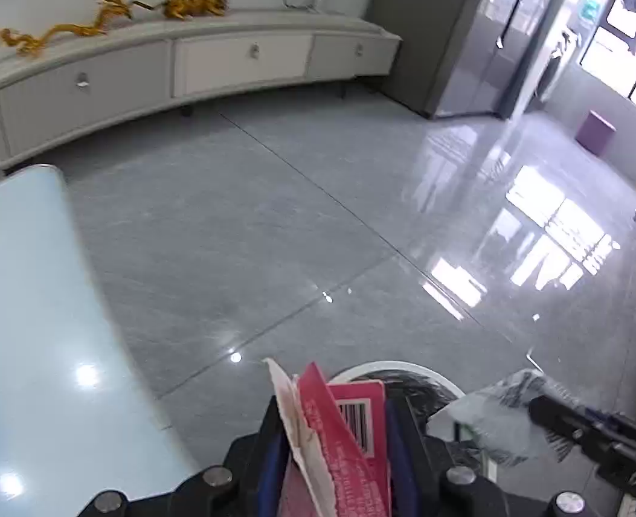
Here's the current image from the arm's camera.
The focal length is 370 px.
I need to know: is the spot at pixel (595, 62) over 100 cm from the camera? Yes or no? yes
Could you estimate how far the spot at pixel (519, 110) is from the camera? roughly 233.7 cm
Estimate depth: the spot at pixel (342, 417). roughly 9.8 cm
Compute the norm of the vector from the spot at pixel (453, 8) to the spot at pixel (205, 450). roughly 195.7 cm
